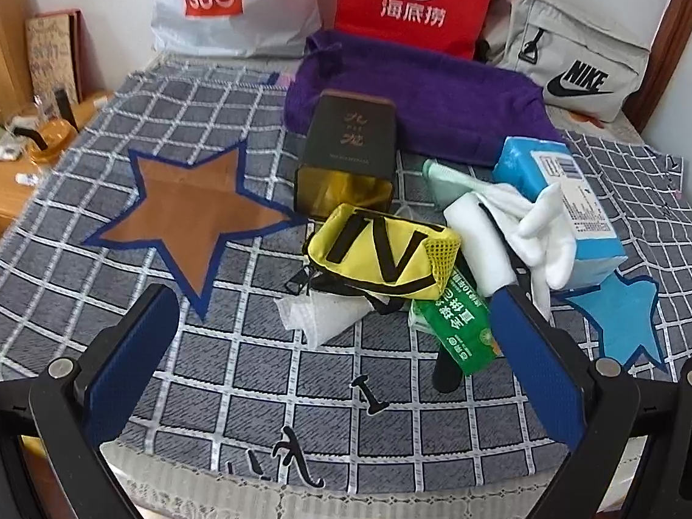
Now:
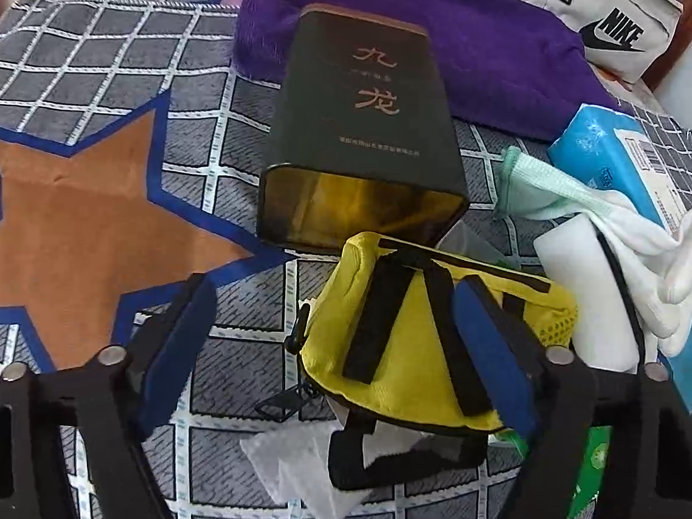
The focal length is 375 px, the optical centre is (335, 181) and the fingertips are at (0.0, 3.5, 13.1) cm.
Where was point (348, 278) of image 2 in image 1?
[334, 220]
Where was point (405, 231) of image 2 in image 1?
[370, 206]
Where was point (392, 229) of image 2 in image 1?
[363, 204]
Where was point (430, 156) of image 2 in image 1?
[374, 162]
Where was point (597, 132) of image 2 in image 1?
[515, 154]
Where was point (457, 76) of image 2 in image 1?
[419, 127]
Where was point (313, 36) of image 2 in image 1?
[325, 108]
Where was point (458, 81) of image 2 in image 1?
[420, 130]
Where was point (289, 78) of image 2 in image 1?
[311, 130]
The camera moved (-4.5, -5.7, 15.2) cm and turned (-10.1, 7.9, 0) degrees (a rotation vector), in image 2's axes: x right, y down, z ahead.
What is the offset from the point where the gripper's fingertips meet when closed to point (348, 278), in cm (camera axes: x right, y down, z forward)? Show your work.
Match in image 1: (334, 220)
Lens distortion: small
With the camera's turn undone = (334, 220) rotated by (10.1, -7.9, 0) degrees = (282, 154)
Disparity in y = 154 - 278 = -124 px
Pixels from centre = 154 - 181 = -27 px
Depth = (focal length * move down - pixels from centre * move ahead) / disparity = (375 * (-5.7) - (-27) * 15.2) / (-124) = (-2137.5 - (-410.4)) / (-124) = -1727.1 / (-124) = 13.9 cm
Right of the camera = (x - centre x) * depth / focal length = (348 - 335) * 13.9 / 375 = 0.5 cm
Down from the camera = (y - centre y) * depth / focal length = (278 - 181) * 13.9 / 375 = 3.6 cm
Offset = (right, down, depth) - fingertips = (0.5, 3.6, 13.9) - (0.0, 3.5, 13.1) = (0.5, 0.1, 0.8) cm
Would the fingertips close on that exact spot? maybe
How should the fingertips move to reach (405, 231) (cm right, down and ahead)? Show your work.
Match in image 1: (370, 206)
Lens distortion: small
With the camera's turn undone = (370, 206) rotated by (10.1, -7.9, 0) degrees = (318, 140)
Disparity in y = 140 - 231 = -91 px
Pixels from centre = 140 - 181 = -41 px
Depth = (focal length * move down - pixels from centre * move ahead) / disparity = (375 * (-5.7) - (-41) * 15.2) / (-91) = (-2137.5 - (-623.2)) / (-91) = -1514.3 / (-91) = 16.6 cm
Right of the camera = (x - centre x) * depth / focal length = (405 - 335) * 16.6 / 375 = 3.1 cm
Down from the camera = (y - centre y) * depth / focal length = (231 - 181) * 16.6 / 375 = 2.2 cm
Offset = (right, down, depth) - fingertips = (3.1, 2.2, 16.6) - (0.0, 3.5, 13.1) = (3.1, -1.3, 3.5) cm
Would the fingertips close on that exact spot? no
